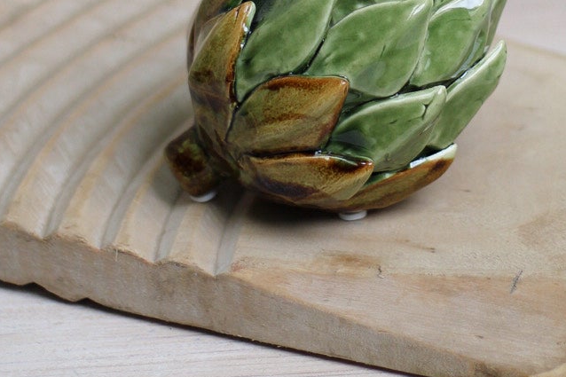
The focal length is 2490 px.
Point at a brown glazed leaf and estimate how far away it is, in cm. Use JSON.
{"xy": [218, 70], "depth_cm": 65.0}
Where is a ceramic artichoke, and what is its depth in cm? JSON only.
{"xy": [341, 60], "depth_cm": 65.1}
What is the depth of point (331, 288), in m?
0.661
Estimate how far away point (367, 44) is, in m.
0.651
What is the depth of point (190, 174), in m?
0.683
